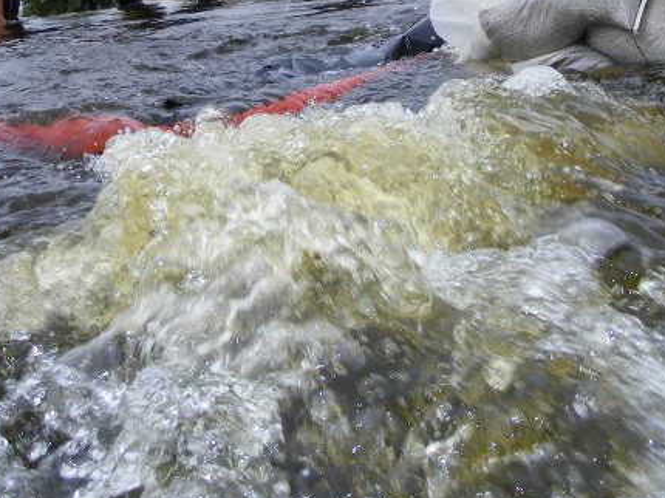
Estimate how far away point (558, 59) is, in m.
3.514
